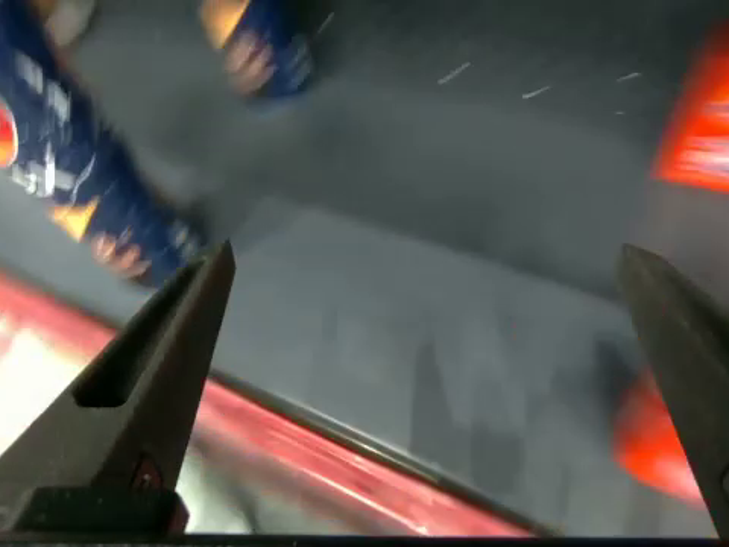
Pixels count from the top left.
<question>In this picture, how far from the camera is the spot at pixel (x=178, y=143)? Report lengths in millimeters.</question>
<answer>452</answer>
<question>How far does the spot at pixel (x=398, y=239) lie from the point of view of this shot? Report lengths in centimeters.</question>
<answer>36.1</answer>
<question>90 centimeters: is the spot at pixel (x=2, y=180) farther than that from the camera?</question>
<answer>no</answer>
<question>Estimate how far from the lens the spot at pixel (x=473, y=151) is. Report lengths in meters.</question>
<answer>0.392</answer>
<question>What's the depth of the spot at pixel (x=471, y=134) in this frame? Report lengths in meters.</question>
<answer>0.400</answer>
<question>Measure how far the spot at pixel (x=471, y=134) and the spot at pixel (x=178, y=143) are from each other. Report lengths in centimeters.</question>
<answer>25.8</answer>
